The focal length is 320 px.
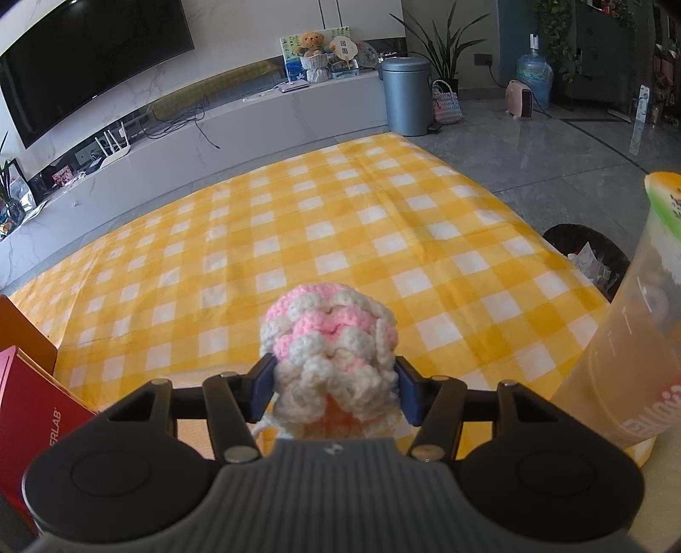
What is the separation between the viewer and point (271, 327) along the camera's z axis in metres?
0.14

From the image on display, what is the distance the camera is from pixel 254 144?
139.7 cm

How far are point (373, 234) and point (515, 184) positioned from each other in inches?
39.14

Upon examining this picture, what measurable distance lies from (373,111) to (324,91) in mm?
276

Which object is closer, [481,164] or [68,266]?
[68,266]

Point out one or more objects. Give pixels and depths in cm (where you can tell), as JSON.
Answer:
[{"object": "tablecloth", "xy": [341, 238], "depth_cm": 31.8}, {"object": "bottle", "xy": [630, 357]}]

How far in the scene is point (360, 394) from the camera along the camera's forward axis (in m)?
0.11

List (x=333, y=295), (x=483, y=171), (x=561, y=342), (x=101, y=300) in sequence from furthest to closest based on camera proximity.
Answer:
1. (x=483, y=171)
2. (x=101, y=300)
3. (x=561, y=342)
4. (x=333, y=295)

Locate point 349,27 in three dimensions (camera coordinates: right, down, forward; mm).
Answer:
(68, -1372, 1273)

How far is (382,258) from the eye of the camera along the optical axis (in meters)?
0.29

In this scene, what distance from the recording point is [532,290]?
234 mm

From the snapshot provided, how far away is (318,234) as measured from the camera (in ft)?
1.08

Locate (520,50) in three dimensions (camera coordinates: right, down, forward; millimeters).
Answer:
(1289, -1657, 1477)

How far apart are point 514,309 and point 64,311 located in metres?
0.53

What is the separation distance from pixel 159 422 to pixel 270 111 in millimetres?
1532

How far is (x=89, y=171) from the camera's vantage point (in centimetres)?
123.1

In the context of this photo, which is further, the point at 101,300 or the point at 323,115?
the point at 323,115

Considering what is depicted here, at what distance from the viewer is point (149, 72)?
1.13 m
